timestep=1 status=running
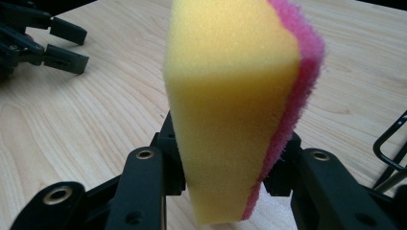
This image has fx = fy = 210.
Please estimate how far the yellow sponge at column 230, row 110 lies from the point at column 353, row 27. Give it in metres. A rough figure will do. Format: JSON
{"estimate_m": 0.32}
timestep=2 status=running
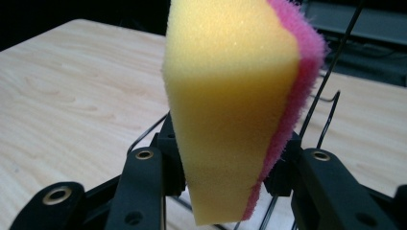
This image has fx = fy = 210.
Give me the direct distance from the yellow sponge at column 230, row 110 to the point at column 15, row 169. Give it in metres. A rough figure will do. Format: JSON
{"estimate_m": 0.31}
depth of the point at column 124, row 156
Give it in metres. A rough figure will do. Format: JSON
{"estimate_m": 0.25}
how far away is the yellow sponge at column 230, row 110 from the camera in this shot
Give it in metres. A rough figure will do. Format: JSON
{"estimate_m": 0.04}
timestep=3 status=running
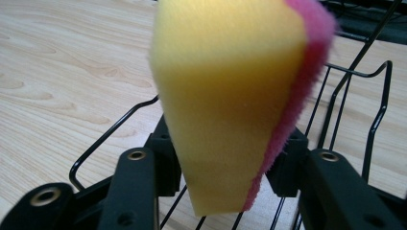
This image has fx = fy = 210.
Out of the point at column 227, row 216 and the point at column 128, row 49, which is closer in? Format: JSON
{"estimate": "point at column 227, row 216"}
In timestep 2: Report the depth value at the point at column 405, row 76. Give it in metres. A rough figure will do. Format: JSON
{"estimate_m": 1.33}
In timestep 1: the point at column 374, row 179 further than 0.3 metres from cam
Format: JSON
{"estimate": false}
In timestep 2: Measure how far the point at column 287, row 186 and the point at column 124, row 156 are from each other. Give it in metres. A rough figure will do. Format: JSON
{"estimate_m": 0.21}
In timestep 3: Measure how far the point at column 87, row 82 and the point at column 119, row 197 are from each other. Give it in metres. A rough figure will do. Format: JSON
{"estimate_m": 0.23}
